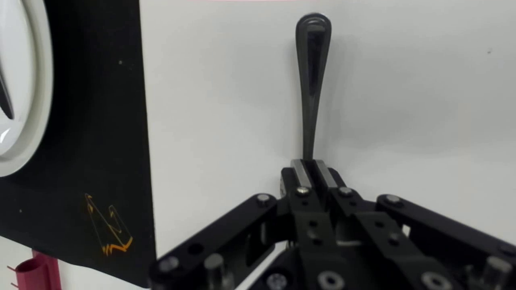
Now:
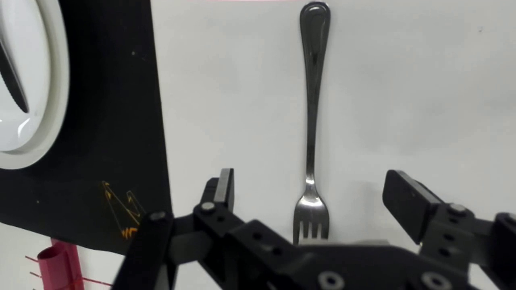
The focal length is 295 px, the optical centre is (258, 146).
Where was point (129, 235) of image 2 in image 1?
[110, 251]
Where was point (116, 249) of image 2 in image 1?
[97, 265]
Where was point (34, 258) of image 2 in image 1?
[14, 269]
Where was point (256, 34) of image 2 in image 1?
[248, 45]
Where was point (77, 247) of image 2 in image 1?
[58, 261]
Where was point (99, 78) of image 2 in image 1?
[86, 85]
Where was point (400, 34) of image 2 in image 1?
[403, 50]
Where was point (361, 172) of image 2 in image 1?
hidden
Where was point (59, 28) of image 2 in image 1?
[44, 32]
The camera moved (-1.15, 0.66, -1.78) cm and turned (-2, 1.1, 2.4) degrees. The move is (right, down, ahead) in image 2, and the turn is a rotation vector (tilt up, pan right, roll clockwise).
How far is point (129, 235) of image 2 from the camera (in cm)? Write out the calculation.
Same point in image 1: (110, 251)
Lens distortion: small
Corrected for the turn = (110, 251) rotated by (2, -1.1, -2.4) degrees = (109, 247)
Disparity in x = 109 - 129 = -20 px
Pixels from centre = 109 - 258 = -149 px
Depth = (focal length * move right - pixels from centre * move ahead) / disparity = (295 * (-1.15) - (-149) * (-1.78)) / (-20) = (-339.25 - 265.22) / (-20) = -604.47 / (-20) = 30.2 cm
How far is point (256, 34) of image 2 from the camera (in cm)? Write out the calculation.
Same point in image 1: (248, 45)
Lens distortion: small
Corrected for the turn = (248, 45) rotated by (2, -1.1, -2.4) degrees = (238, 34)
Disparity in x = 238 - 256 = -18 px
Pixels from centre = 238 - 258 = -20 px
Depth = (focal length * move right - pixels from centre * move ahead) / disparity = (295 * (-1.15) - (-20) * (-1.78)) / (-18) = (-339.25 - 35.6) / (-18) = -374.85 / (-18) = 20.8 cm
